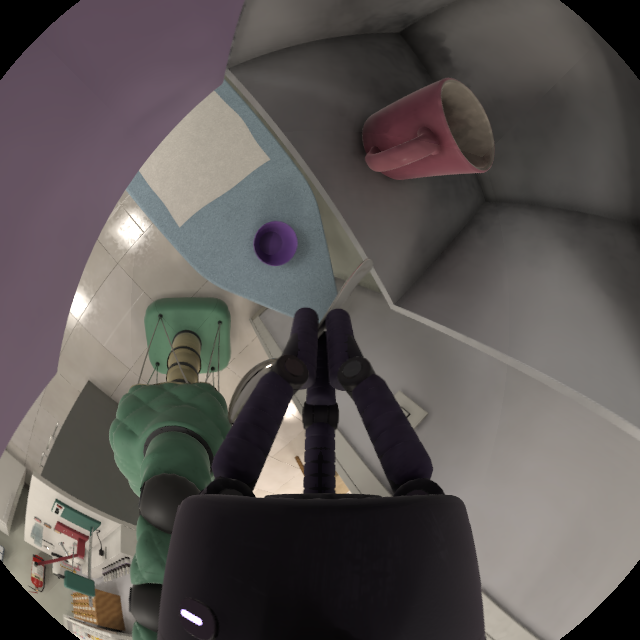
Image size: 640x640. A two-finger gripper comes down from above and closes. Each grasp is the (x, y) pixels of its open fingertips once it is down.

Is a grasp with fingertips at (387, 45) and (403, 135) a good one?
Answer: No

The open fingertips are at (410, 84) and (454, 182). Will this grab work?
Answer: Yes

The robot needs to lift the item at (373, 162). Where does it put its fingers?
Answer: [[418, 81], [439, 180]]

